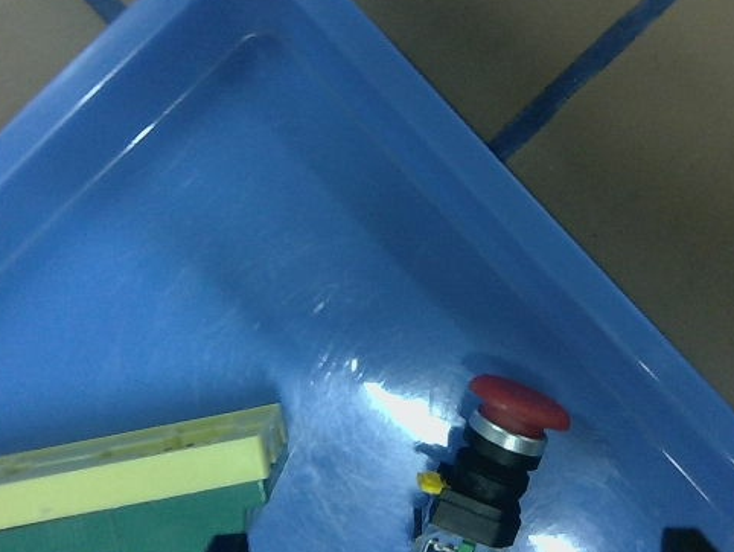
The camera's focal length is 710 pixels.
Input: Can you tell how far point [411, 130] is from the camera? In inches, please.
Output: 9
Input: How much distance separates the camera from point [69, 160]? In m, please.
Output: 0.25
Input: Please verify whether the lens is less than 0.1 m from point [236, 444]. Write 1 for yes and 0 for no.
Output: 0
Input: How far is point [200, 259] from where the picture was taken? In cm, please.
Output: 28
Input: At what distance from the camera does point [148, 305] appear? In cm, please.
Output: 28
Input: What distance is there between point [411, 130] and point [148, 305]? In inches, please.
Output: 5
